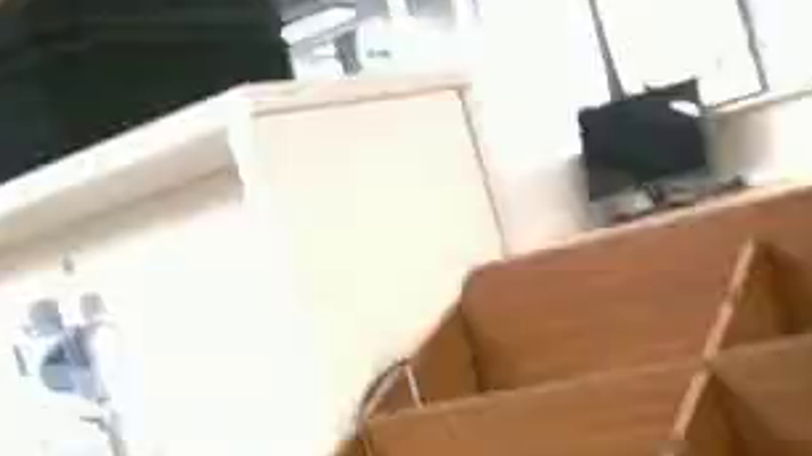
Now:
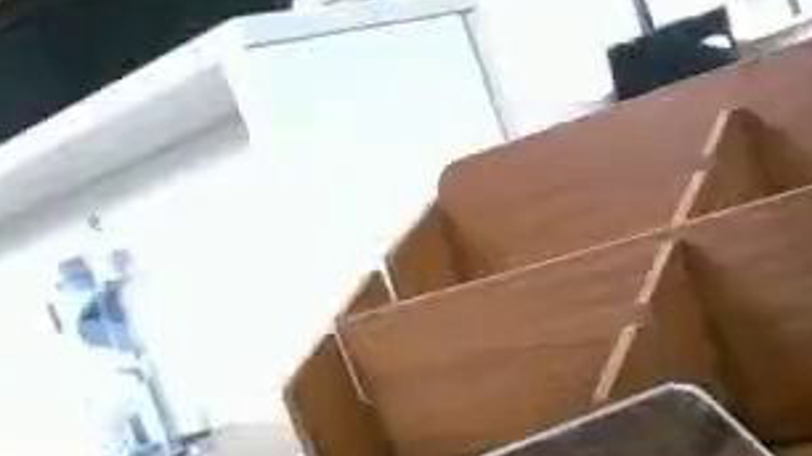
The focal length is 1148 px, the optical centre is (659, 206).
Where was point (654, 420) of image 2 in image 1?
out of view
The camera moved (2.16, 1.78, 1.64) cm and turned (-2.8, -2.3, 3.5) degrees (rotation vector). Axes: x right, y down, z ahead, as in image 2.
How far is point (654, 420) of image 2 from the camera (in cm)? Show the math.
In image 1: out of view, so can't triangulate
Depth by eye ~ 12.9 cm
